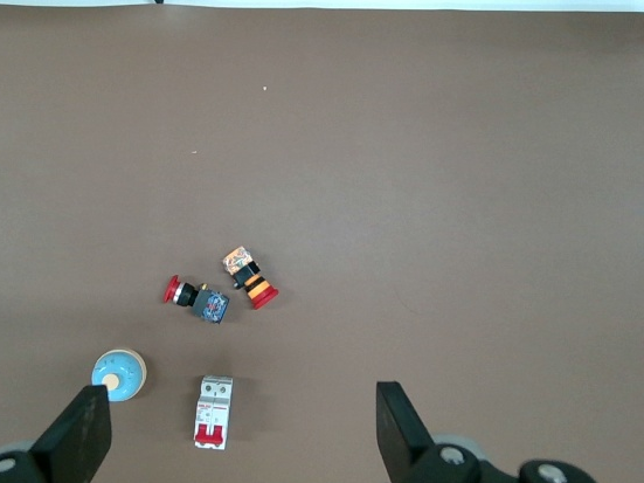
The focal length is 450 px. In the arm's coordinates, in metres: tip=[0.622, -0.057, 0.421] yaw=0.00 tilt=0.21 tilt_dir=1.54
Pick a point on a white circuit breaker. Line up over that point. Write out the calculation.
White circuit breaker: pixel (214, 405)
Going straight down, the gripper lands at: (260, 304)
Error right in the picture ≈ -0.054 m
Error up in the picture ≈ -0.111 m
Picture right, in the arm's axes = (cos(yaw), sin(yaw)) = (cos(0.00), sin(0.00)) = (1.000, 0.000)
Picture up, in the arm's axes = (-sin(yaw), cos(yaw)) = (0.000, 1.000)
Move = error right × picture right + error up × picture up = -0.054 × (1.000, 0.000) + (-0.111) × (0.000, 1.000) = (-0.054, -0.111) m
New position = tip + move = (0.622, -0.057) + (-0.054, -0.111) = (0.568, -0.168) m
Length of the move = √((-0.054)² + (-0.111)²) = 0.123 m
Lined up before the move (within 0.02 m)? 0.123 ≥ 0.02, so no
